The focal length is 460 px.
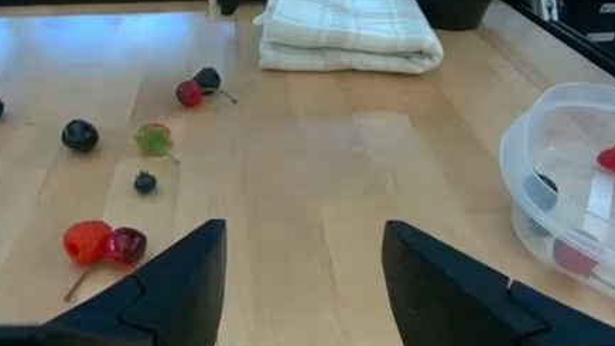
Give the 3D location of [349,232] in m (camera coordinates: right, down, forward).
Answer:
(0.025, 0.036, 0.285)

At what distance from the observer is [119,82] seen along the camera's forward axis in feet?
1.362

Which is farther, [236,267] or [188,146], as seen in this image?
[188,146]

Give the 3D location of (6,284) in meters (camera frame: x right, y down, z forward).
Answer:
(-0.163, 0.061, 0.234)

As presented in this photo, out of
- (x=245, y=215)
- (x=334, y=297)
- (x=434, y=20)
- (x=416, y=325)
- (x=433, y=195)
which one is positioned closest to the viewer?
(x=416, y=325)

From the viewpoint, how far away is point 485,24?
576mm

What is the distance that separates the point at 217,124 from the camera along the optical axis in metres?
0.369

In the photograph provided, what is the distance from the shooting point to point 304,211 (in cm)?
29.7

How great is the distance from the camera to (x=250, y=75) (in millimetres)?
439

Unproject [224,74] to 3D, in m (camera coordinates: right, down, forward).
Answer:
(-0.082, -0.096, 0.439)

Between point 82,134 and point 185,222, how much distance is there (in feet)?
0.371

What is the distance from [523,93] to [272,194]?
0.894ft

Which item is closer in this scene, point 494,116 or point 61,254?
point 61,254

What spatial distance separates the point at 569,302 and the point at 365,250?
10.9 centimetres

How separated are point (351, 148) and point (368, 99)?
0.267 feet

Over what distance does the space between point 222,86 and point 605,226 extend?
0.308 m

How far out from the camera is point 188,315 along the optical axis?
0.239 ft

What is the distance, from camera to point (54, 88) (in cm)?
40.1

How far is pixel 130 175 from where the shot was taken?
0.312 meters

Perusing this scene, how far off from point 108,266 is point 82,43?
331 millimetres

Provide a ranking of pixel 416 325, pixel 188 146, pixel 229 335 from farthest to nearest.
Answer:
1. pixel 188 146
2. pixel 229 335
3. pixel 416 325

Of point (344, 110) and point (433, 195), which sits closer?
point (433, 195)

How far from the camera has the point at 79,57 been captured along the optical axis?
454 mm
